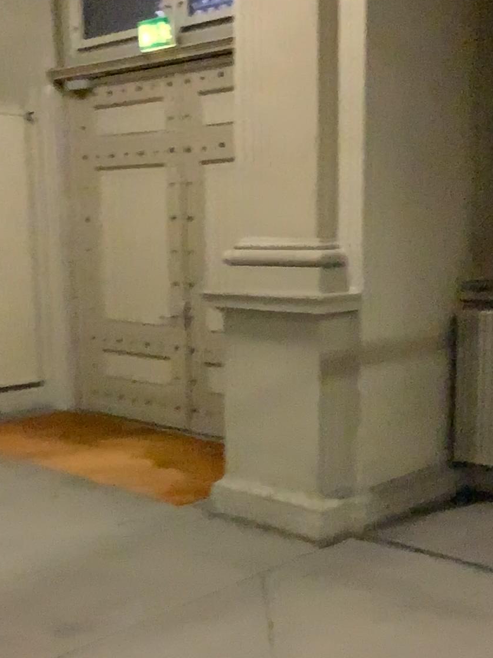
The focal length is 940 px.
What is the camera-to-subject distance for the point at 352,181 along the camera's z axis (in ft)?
16.0

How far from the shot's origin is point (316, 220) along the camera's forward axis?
498 centimetres

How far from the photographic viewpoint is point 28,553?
15.5 feet

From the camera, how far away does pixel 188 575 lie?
4.47 meters

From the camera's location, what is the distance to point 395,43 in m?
5.05

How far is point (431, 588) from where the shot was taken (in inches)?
169

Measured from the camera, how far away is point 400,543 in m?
4.89

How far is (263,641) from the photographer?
12.3 ft
